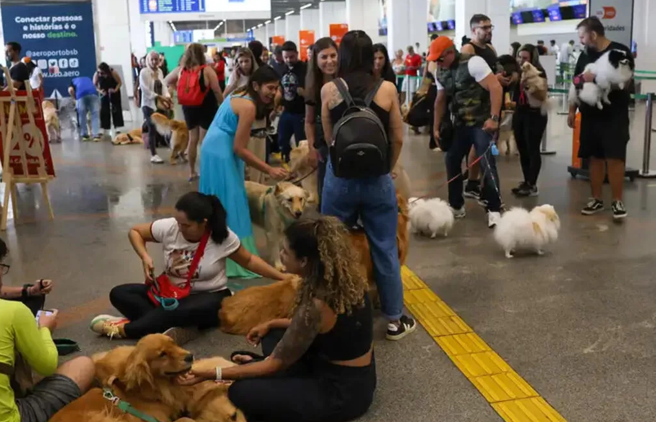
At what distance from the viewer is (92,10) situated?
15.1 meters

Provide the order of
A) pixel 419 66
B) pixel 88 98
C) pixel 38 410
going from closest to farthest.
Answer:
pixel 38 410, pixel 88 98, pixel 419 66

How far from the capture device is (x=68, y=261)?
19.3 ft

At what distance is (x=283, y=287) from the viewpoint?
4.19 metres

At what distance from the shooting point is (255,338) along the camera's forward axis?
348 centimetres

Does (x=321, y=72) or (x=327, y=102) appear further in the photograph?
(x=321, y=72)

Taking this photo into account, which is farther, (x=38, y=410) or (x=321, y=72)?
(x=321, y=72)

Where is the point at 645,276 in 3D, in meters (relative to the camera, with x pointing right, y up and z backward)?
(2.29, -0.47, -5.13)

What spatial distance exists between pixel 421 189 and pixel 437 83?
1.99 meters

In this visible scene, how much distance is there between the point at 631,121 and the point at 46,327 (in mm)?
14554

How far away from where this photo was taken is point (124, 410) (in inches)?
114

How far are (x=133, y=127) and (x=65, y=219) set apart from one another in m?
9.75

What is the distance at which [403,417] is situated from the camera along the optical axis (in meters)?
3.28

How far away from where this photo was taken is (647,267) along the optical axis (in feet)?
17.5

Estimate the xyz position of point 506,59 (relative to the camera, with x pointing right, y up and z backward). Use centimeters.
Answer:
(205, 174, -807)

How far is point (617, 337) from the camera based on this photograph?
4102mm

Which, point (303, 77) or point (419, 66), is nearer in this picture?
point (303, 77)

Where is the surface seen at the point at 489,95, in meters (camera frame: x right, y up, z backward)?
(1.45, 1.04, -6.33)

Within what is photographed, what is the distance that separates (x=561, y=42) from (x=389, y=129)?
81.6 feet

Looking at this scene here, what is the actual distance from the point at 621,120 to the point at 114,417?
5.42 m

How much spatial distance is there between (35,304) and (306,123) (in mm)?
2334

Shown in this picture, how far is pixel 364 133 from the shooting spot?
12.2 ft

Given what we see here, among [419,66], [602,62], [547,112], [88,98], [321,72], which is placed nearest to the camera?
[321,72]
